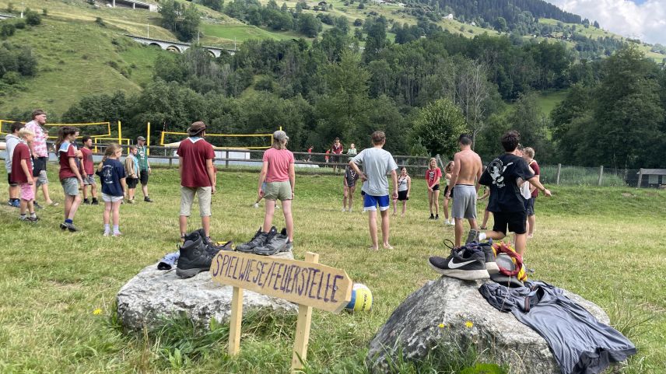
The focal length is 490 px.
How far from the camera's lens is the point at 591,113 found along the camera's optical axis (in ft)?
191

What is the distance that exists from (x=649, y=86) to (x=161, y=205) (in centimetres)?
5197

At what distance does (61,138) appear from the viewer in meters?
8.91

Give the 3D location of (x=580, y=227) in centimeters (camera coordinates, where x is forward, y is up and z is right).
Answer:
(1330, -110, 676)

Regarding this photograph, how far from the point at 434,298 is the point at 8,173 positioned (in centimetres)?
959

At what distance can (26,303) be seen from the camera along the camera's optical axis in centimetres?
448

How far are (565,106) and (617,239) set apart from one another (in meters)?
70.0

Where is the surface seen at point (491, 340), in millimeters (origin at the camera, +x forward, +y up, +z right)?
(2977, -941, 967)

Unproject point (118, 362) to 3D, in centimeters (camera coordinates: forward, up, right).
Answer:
(339, -122, -149)

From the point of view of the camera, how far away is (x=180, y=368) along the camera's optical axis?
3.30 m

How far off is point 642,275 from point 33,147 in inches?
445

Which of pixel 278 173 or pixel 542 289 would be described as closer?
pixel 542 289

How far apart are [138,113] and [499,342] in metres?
74.0

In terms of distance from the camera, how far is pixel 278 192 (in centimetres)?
749

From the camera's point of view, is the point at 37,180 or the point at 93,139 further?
the point at 93,139

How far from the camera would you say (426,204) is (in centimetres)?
1912

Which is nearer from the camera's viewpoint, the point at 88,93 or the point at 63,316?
the point at 63,316

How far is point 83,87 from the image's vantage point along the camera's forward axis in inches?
3108

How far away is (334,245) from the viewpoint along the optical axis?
830 cm

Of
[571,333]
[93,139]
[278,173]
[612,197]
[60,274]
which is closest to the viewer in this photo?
[571,333]

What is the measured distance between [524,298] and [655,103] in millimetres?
56849

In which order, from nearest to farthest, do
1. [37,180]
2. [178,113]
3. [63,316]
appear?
[63,316] < [37,180] < [178,113]

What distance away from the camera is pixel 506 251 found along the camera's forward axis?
3877 millimetres
